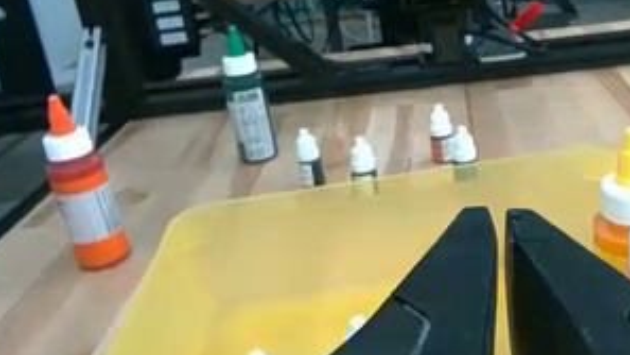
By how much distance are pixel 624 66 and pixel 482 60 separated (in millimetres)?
154

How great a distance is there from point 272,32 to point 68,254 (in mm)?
323

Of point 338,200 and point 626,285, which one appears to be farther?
point 338,200

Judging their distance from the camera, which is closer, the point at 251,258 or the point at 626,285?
the point at 626,285

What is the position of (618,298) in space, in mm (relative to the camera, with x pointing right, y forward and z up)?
(32, 71, -13)

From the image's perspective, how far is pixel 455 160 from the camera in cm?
50.5

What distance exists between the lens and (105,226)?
0.500 meters

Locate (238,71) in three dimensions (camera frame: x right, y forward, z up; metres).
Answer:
(-0.062, 0.604, 0.091)

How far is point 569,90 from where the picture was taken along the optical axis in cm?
66.2

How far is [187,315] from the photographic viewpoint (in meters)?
0.392

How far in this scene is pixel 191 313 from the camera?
0.400 meters

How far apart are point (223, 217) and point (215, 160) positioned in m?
0.260

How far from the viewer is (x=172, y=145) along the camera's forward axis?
71.9 centimetres

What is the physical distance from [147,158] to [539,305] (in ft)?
2.101

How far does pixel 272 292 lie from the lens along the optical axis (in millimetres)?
430

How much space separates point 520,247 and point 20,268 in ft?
1.653

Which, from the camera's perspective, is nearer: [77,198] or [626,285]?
[626,285]

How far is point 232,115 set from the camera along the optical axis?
62.5 cm

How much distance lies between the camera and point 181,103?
2.637ft

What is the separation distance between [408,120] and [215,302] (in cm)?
30.5

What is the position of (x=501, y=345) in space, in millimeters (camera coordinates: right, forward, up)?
(96, 350, -86)
